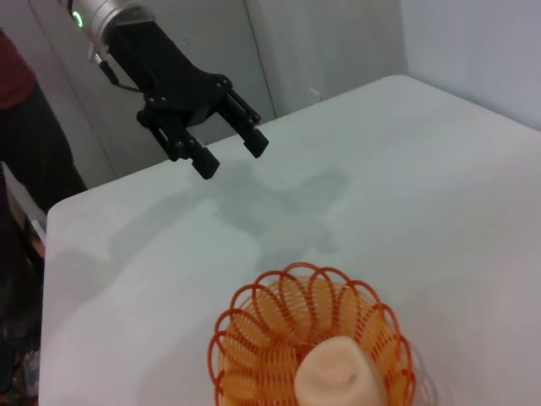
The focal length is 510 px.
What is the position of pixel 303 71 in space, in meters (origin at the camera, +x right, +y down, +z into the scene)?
(0.090, -0.432, 1.663)

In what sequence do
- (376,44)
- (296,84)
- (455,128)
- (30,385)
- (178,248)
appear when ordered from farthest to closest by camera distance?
(296,84)
(30,385)
(376,44)
(455,128)
(178,248)

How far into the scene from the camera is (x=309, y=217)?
1.946 ft

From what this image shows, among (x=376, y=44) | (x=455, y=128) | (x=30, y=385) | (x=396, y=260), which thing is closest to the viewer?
(x=396, y=260)

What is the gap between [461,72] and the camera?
0.745m

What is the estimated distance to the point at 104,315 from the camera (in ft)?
1.724

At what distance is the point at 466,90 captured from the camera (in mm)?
748

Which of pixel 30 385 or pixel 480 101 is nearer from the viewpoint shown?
pixel 480 101

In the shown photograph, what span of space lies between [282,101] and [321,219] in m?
1.477

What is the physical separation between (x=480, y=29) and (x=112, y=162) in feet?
5.358

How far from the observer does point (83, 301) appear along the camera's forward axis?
0.552m

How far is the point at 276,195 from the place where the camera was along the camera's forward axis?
64.9 centimetres

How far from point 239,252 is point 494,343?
0.272 metres

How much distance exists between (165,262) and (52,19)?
57.15 inches

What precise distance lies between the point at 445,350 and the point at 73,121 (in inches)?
70.43

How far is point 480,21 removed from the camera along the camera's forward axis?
66.5cm

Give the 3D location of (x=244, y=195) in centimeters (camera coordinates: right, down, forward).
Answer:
(-4.1, -1.2, 66.6)

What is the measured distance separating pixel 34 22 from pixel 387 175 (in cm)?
152.9

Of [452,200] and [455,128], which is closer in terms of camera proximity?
[452,200]

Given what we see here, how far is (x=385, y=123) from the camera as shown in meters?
0.753

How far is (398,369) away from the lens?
0.348 meters

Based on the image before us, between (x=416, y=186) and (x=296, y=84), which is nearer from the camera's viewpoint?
(x=416, y=186)

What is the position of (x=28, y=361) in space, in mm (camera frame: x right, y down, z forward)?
(-724, 458, 1510)
